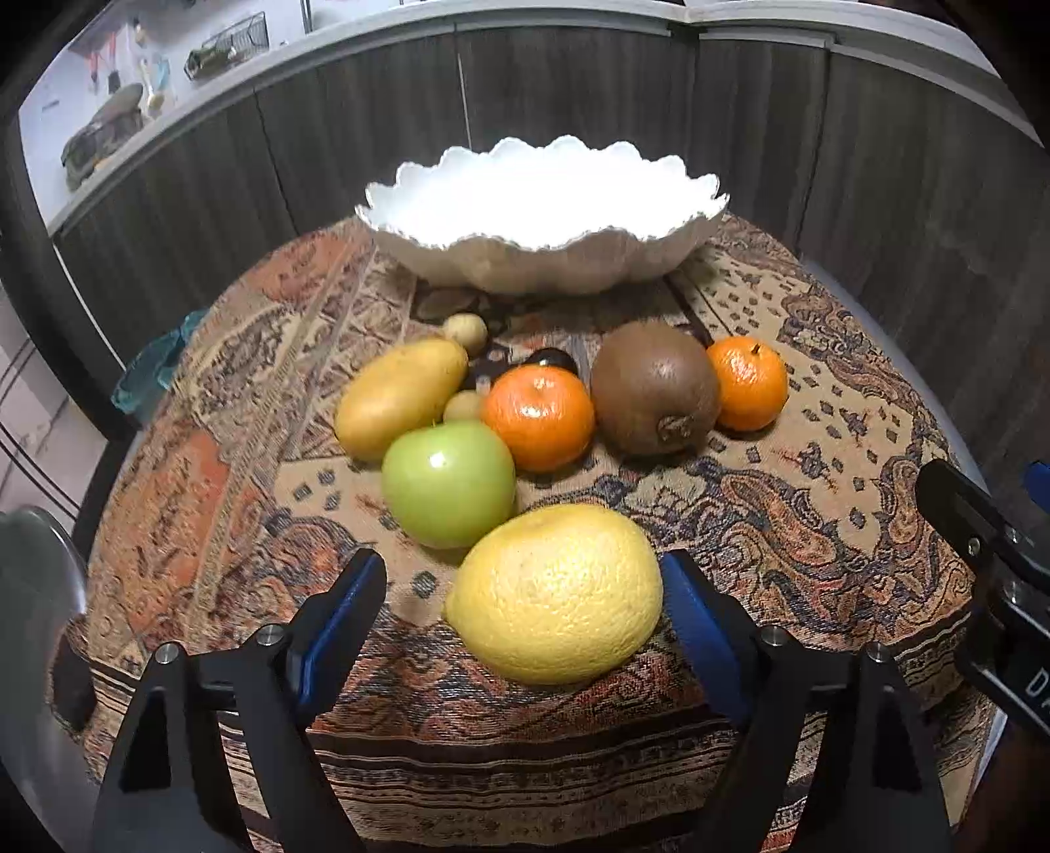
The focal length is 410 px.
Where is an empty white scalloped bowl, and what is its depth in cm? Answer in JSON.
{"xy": [544, 256], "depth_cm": 19.4}
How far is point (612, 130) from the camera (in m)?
0.604
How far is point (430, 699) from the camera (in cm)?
11.7
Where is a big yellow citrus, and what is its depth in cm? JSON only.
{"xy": [557, 590], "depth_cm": 9.5}
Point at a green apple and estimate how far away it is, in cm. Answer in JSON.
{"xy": [449, 481], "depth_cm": 13.1}
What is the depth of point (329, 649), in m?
0.071
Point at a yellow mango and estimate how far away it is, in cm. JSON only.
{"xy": [399, 397], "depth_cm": 16.7}
